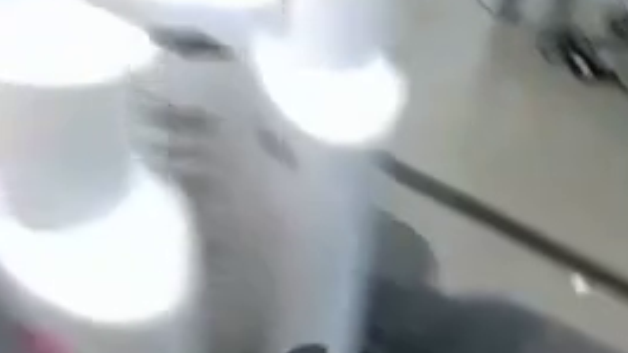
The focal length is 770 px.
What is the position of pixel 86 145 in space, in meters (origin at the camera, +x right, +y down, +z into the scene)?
(-0.033, -0.004, 0.122)

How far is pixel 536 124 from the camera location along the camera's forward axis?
207.8 cm

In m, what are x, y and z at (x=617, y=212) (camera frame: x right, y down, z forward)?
(0.738, 0.083, 1.782)

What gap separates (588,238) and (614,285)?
0.520 feet

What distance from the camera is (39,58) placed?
4.73 inches

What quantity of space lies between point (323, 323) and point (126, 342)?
85 millimetres

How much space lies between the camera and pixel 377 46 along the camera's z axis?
0.581ft

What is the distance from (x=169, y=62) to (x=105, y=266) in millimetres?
108

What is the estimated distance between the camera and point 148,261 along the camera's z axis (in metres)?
0.130

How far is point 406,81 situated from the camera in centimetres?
221.6

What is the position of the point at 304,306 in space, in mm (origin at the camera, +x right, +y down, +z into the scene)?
(-2, 34, 201)

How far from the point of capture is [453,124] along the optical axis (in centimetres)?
204.7

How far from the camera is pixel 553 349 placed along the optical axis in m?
0.229

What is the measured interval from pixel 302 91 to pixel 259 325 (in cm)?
12.8

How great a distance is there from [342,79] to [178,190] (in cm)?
8.8

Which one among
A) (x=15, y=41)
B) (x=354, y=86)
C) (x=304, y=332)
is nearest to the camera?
(x=15, y=41)

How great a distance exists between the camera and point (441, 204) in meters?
1.767

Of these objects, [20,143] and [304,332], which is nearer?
[20,143]

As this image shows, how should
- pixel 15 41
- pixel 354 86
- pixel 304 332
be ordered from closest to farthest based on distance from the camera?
1. pixel 15 41
2. pixel 354 86
3. pixel 304 332

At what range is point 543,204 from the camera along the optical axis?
5.872 feet

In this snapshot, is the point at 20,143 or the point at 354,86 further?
the point at 354,86

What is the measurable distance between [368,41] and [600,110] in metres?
2.160
